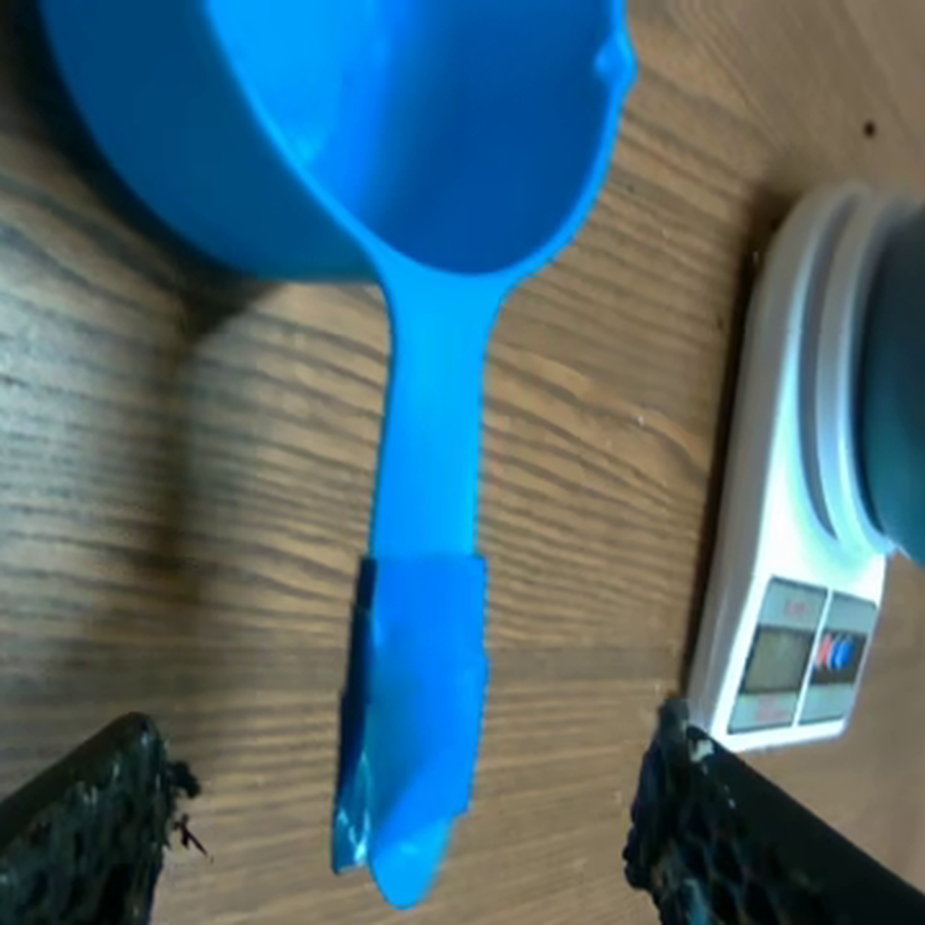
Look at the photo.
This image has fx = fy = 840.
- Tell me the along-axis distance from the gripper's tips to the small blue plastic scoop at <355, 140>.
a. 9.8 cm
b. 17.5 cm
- a
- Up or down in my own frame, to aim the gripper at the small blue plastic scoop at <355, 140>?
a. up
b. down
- a
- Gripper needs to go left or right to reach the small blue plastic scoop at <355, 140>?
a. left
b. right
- a
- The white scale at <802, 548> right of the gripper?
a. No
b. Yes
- b
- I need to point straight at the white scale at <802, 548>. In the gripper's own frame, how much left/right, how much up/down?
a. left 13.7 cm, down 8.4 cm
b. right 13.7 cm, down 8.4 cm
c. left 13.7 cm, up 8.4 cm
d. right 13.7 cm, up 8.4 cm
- b
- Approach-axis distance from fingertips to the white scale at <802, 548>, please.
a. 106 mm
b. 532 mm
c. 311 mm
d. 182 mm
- d
